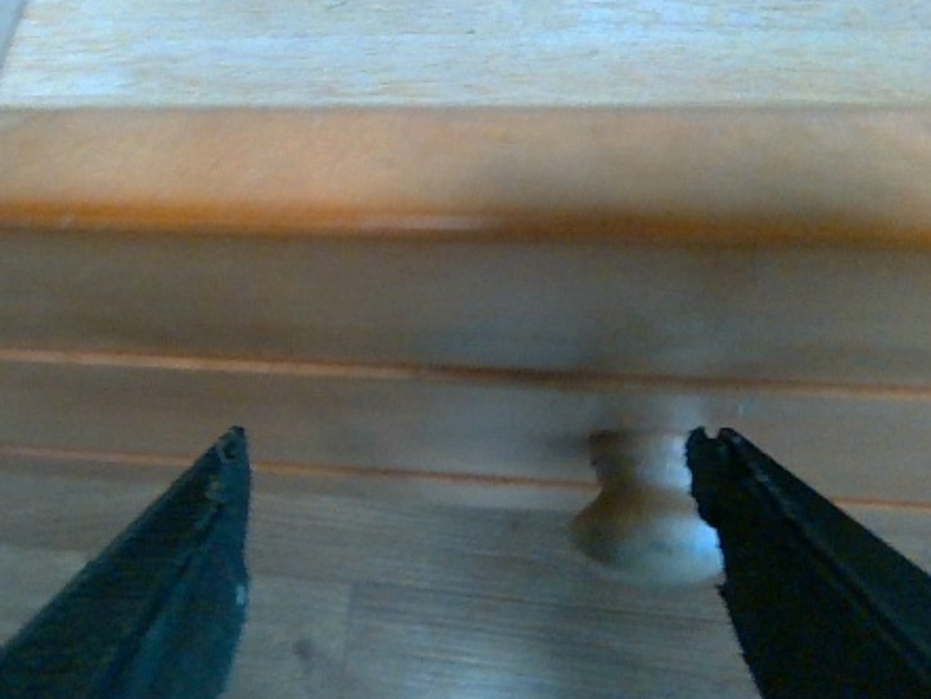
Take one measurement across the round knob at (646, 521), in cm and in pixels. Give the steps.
Actual size ≈ 2.0 cm
Endpoints: (646, 431), (646, 583)
Apparent size = 583 − 431 = 152 px
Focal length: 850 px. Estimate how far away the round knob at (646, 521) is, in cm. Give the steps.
Distance from the camera = focal length × actual size ÷ apparent size = 850 × 2.0 ÷ 152 = 11.2 cm
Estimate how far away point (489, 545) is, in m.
0.453
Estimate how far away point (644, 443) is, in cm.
11.2
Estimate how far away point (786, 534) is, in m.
0.080
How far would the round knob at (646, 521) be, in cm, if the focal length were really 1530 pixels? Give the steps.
Distance from the camera = focal length × actual size ÷ apparent size = 1530 × 2.0 ÷ 152 = 20.1 cm
